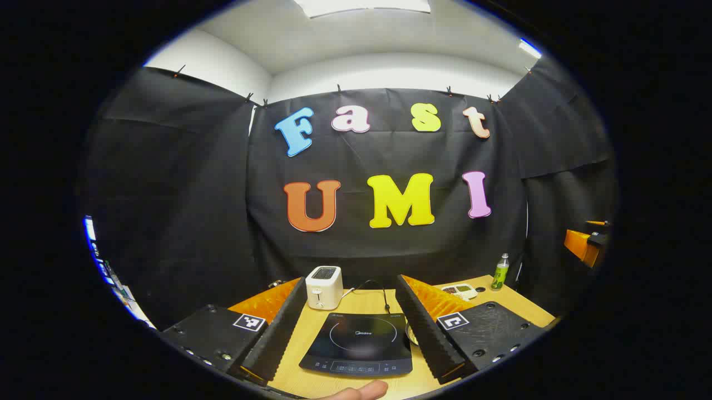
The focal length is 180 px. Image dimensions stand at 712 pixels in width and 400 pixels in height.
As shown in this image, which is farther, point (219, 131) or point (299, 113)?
point (299, 113)

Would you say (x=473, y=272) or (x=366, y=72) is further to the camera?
(x=366, y=72)

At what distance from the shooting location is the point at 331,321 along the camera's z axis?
450 millimetres

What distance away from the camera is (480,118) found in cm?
84.8

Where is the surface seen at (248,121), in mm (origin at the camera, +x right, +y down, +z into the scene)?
(-693, -610, 909)

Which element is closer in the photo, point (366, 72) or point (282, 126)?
point (282, 126)

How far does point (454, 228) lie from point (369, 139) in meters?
0.72

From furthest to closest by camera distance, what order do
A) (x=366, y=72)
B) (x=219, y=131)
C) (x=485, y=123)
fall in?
(x=366, y=72)
(x=485, y=123)
(x=219, y=131)

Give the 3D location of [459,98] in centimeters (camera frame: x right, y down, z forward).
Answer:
(76.9, -86.5, 90.5)

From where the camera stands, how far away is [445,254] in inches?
32.08

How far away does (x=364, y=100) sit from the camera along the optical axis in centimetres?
97.4

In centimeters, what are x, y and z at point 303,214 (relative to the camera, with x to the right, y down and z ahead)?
(-26.5, 7.3, 91.5)

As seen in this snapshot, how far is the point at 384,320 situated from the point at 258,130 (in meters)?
1.32

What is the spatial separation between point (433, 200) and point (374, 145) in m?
0.46

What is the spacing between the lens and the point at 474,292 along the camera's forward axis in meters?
0.54

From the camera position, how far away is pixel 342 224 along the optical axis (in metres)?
0.91

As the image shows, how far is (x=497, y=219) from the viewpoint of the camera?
76.8 cm

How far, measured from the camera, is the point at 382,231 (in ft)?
2.92

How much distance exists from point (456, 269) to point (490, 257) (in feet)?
0.76

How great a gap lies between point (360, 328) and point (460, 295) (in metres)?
0.45

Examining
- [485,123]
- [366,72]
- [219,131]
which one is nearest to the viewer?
[219,131]

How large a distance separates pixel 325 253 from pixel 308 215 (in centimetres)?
24.7

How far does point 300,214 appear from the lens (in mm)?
915
